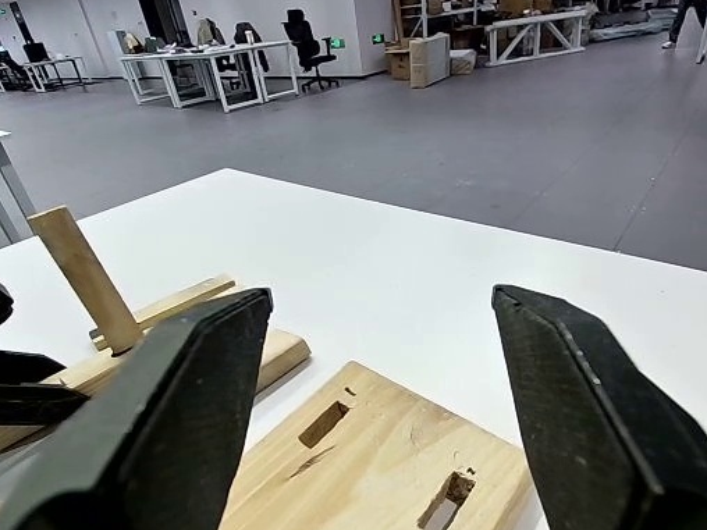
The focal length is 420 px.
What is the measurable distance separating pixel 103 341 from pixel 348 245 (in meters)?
0.271

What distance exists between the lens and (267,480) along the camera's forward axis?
0.761 ft

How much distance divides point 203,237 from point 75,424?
57.6 cm

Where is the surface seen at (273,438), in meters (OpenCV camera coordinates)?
(-0.048, 0.106, 0.256)

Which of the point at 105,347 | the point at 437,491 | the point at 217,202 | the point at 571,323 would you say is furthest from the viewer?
the point at 217,202

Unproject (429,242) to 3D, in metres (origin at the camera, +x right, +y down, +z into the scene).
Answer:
(0.090, -0.026, 0.493)

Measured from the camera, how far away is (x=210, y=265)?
1.735 feet

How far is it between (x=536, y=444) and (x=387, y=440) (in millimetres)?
183

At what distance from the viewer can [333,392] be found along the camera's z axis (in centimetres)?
28.0

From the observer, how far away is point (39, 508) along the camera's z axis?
0.157 feet

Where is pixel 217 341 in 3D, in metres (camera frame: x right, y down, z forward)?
(-0.023, 0.013, 0.074)

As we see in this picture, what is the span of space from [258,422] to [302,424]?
5.6cm

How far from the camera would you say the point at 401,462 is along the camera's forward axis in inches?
8.93

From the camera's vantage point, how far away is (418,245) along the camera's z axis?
0.493 metres

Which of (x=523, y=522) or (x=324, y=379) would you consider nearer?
(x=523, y=522)

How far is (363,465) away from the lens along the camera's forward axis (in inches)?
9.05

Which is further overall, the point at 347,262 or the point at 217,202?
the point at 217,202

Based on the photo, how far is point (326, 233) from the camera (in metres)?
0.558

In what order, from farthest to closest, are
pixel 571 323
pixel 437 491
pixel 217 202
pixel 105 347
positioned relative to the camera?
1. pixel 217 202
2. pixel 105 347
3. pixel 437 491
4. pixel 571 323

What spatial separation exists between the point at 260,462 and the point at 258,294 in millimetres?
186

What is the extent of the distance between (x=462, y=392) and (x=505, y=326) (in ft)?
0.749

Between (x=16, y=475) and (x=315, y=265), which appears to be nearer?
(x=16, y=475)

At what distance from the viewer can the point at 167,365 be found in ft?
0.208
